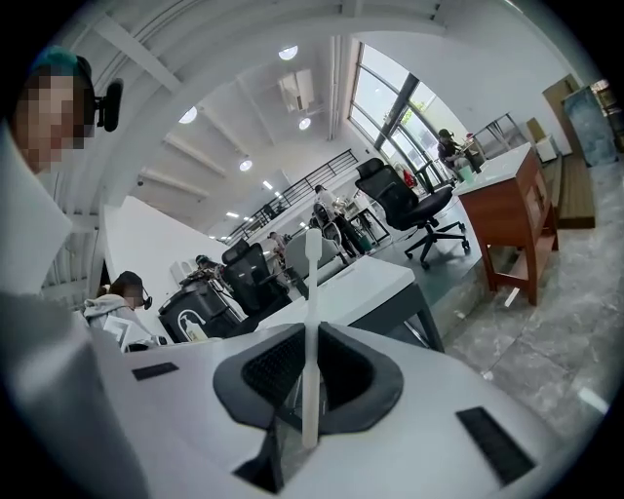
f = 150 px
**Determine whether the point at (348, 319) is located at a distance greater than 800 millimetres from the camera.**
No.

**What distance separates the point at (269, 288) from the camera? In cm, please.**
Depth: 129.0 centimetres.

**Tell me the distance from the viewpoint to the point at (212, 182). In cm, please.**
Around 496.4 centimetres.

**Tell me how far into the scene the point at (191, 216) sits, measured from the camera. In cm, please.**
Around 514.2 centimetres.

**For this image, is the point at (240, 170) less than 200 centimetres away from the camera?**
No.

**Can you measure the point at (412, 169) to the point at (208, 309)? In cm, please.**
That's roughly 580.3 centimetres.

